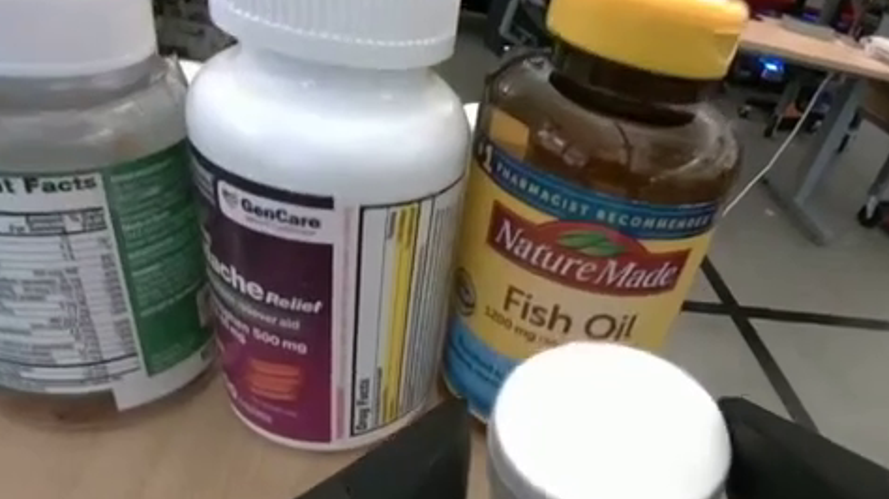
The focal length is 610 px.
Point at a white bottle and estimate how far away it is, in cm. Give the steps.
Position in the image: (323, 220)
Opposite edges: (201, 213), (460, 213)
Size in the image = 460 − 201 = 259 px
Physical size ≈ 6.2 cm
Depth = focal length × physical size ÷ size in the image = 610 × 6.2 ÷ 259 = 14.6 cm
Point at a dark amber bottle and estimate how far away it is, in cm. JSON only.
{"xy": [601, 199], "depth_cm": 14.8}
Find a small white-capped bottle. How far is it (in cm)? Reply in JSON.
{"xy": [601, 468], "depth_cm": 8.7}
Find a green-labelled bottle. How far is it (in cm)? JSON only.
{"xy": [51, 220], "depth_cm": 13.4}
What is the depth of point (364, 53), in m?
0.12
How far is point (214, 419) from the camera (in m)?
0.18
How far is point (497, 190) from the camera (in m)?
0.16
